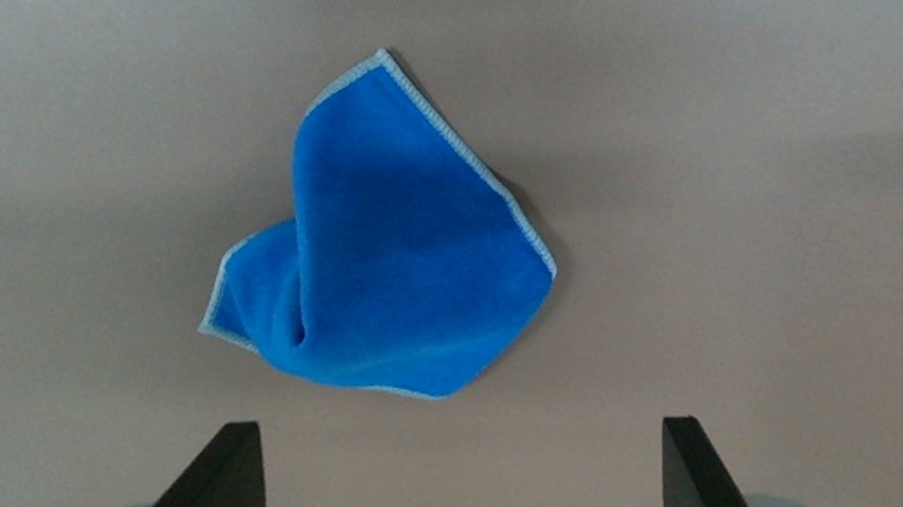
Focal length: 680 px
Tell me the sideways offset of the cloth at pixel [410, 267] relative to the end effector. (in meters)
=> 0.036 m to the left to line up with the cloth at pixel [410, 267].
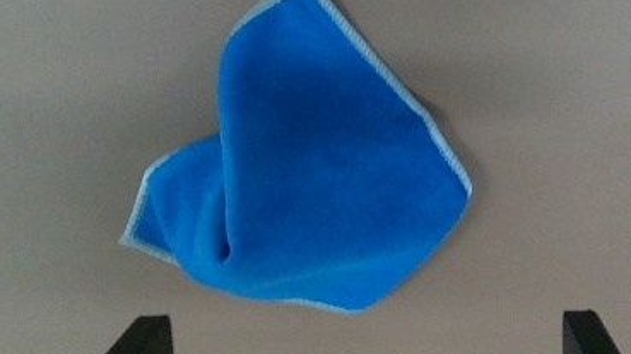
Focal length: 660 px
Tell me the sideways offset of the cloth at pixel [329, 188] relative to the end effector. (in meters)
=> 0.030 m to the left to line up with the cloth at pixel [329, 188].
